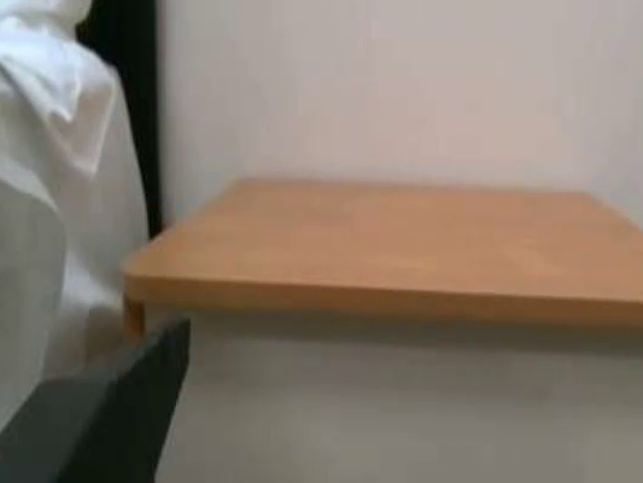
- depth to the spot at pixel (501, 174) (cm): 67.1
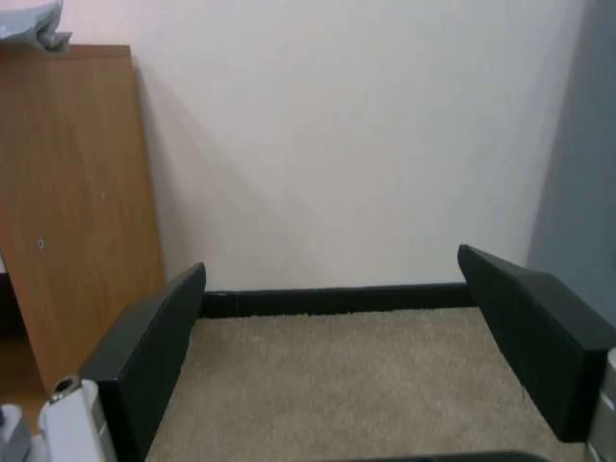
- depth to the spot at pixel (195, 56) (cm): 57.1
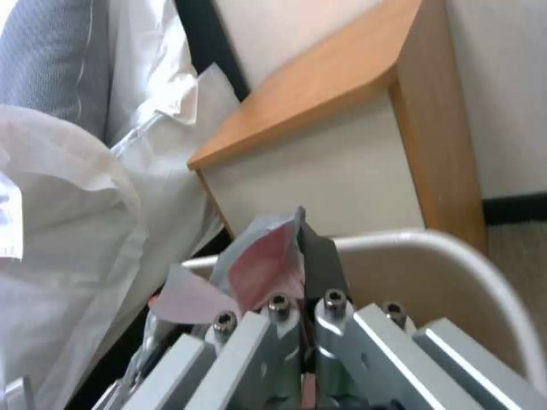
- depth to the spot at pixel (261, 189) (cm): 46.3
